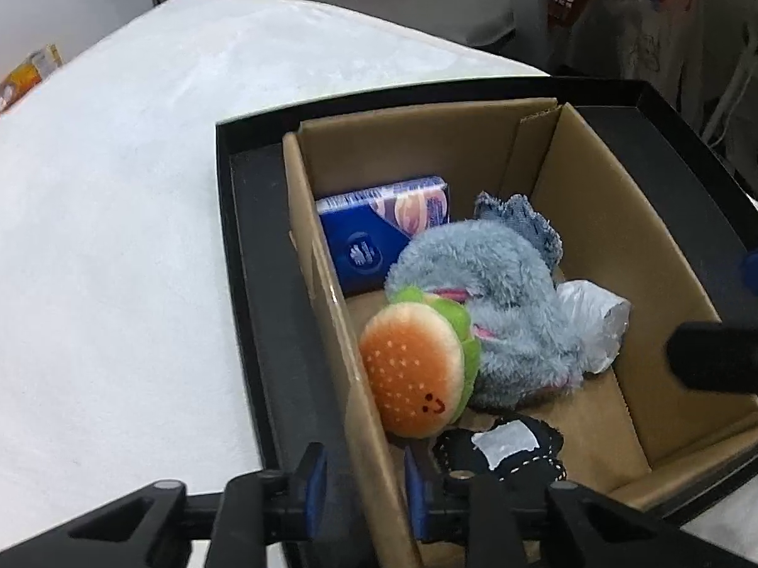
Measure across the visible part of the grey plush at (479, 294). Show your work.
Physical span ≈ 9.3 cm
Opposite edges: (429, 229), (553, 390)
Span in pixels = sqrt((553 - 429)^2 + (390 - 229)^2) = 203 px
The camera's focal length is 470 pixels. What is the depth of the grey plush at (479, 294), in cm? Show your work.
Depth = focal length * physical span / span in pixels = 470 * 9.3 / 203 = 21.5 cm
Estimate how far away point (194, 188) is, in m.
0.327
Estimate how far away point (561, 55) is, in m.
0.763
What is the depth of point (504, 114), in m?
0.222
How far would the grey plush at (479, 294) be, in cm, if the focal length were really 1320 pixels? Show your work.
Depth = focal length * physical span / span in pixels = 1320 * 9.3 / 203 = 60.5 cm
